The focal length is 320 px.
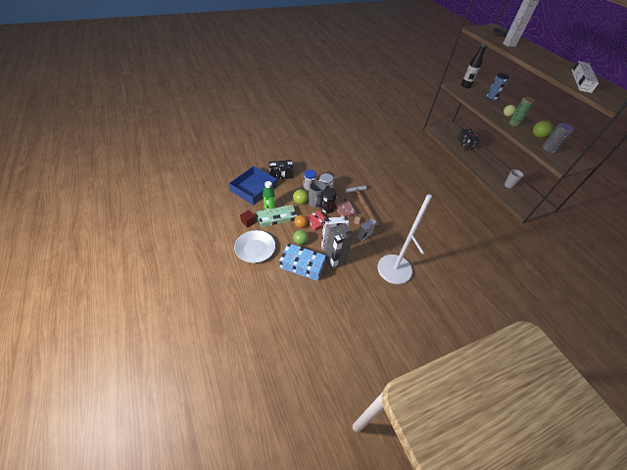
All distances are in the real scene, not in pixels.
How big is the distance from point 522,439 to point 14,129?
2670mm

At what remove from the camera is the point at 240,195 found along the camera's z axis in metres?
1.610

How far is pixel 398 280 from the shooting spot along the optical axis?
1352mm

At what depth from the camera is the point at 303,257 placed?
1.336m

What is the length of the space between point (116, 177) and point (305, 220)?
1.026m

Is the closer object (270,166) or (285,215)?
(285,215)

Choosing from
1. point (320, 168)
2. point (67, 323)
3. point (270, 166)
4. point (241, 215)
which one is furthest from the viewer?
point (320, 168)

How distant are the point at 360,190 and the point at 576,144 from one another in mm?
1607

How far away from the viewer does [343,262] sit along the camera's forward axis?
138.2 cm

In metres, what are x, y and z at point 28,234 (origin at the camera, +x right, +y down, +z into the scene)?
(-1.247, -0.002, 1.400)

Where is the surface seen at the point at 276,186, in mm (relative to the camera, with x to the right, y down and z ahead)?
(-194, -256, 1686)

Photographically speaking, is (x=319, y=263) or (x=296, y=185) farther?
(x=296, y=185)

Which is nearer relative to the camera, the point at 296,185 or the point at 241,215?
the point at 241,215

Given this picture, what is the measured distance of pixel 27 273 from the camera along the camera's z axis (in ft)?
4.203

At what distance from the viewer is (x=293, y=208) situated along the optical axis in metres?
1.558

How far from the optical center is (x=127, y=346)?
3.699 ft

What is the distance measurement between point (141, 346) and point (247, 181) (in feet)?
3.013

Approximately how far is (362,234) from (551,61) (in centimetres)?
115.4

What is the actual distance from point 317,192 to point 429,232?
0.576 metres

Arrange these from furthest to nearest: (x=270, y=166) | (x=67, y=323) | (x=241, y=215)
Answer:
(x=270, y=166)
(x=241, y=215)
(x=67, y=323)

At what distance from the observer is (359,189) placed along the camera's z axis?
1.685 metres

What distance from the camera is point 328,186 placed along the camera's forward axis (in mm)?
1610

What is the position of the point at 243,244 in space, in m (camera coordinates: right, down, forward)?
(-0.313, 0.042, 1.429)
